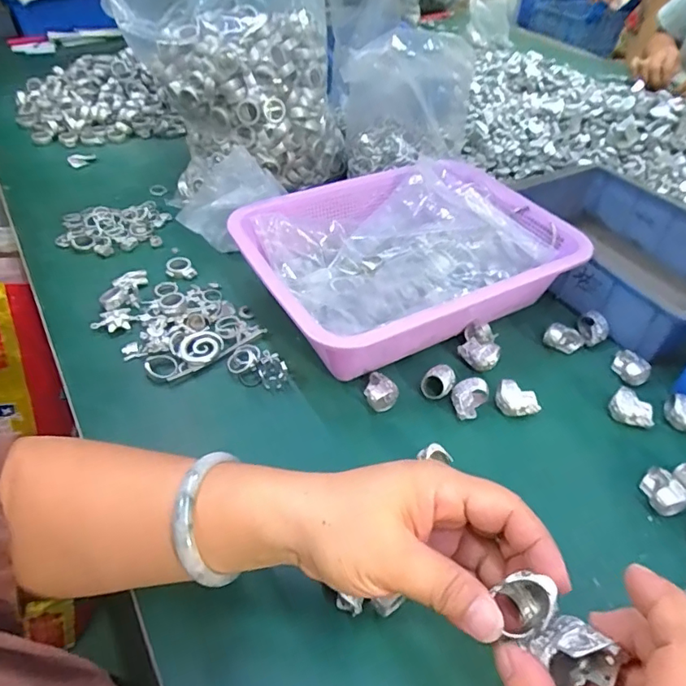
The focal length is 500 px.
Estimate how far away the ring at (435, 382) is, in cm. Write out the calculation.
Edges: (438, 364), (438, 400)
Physical span ≈ 3.1 cm
Span in pixels = 400 − 364 = 36 px
Distance from the camera = focal length × physical span ÷ span in pixels = 500 × 3.1 ÷ 36 = 43.1 cm
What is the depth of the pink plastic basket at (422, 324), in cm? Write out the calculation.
Edges: (301, 333), (567, 223)
Physical span ≈ 28.6 cm
Span in pixels = √((567 − 301)² + (333 − 223)²) = 288 px
Distance from the camera = focal length × physical span ÷ span in pixels = 500 × 28.6 ÷ 288 = 49.7 cm
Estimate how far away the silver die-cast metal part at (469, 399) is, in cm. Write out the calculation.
Edges: (469, 377), (469, 420)
Physical span ≈ 3.6 cm
Span in pixels = 420 − 377 = 43 px
Distance from the camera = focal length × physical span ÷ span in pixels = 500 × 3.6 ÷ 43 = 41.9 cm
